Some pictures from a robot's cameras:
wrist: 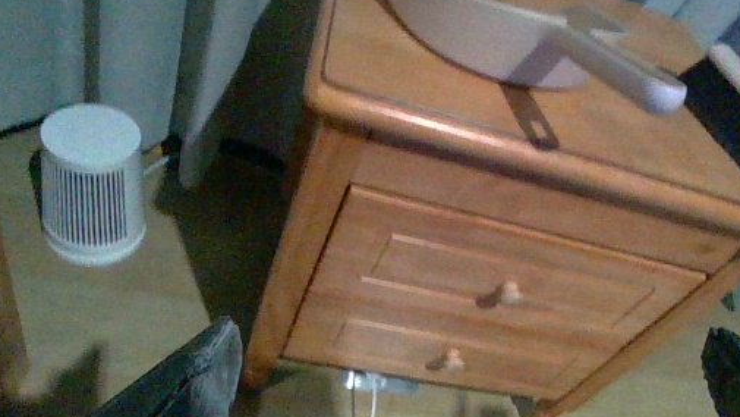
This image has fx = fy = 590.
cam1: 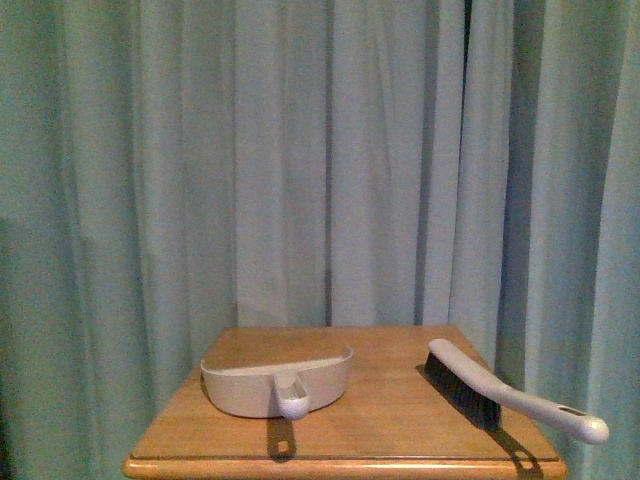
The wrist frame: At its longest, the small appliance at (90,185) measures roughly 9 in.
